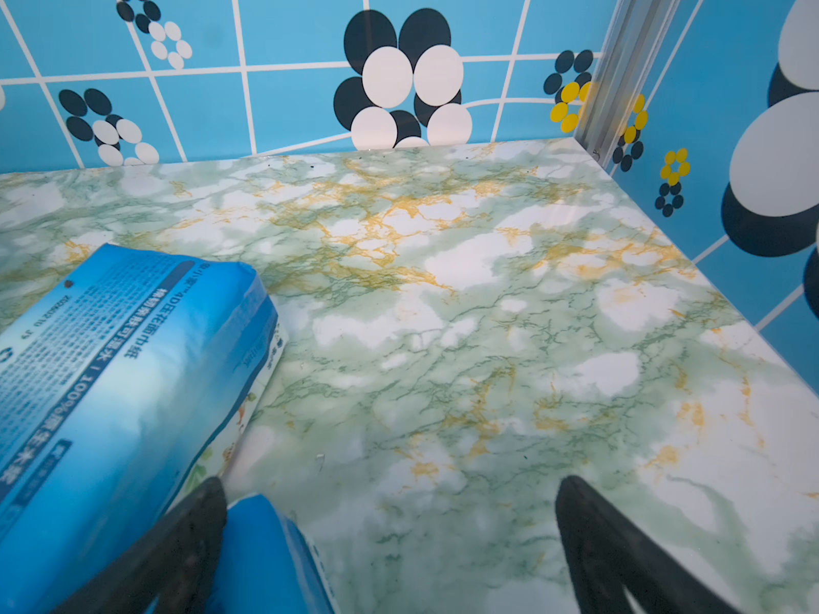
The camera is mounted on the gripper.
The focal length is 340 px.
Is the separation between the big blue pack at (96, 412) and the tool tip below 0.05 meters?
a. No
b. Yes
a. No
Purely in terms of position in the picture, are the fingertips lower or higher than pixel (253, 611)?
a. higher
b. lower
a. higher
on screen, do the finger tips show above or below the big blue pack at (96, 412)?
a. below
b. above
a. below
